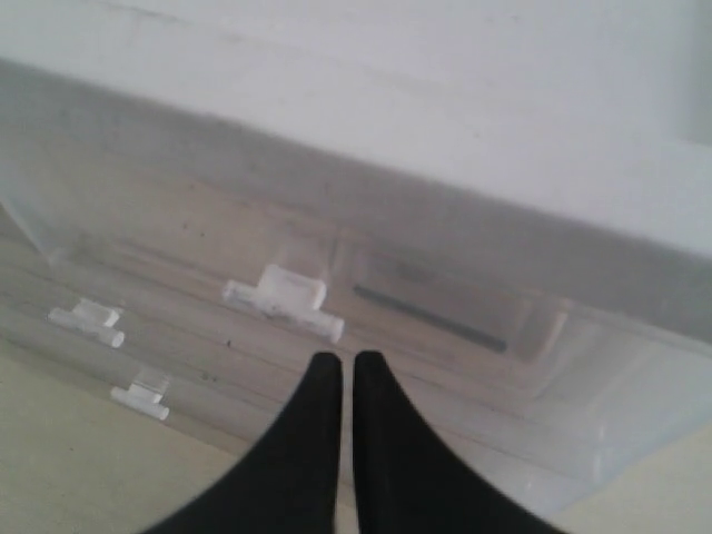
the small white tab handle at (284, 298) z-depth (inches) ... 5.0
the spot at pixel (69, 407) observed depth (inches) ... 11.7
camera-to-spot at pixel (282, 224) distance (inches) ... 4.7
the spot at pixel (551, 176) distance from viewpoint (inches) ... 2.9
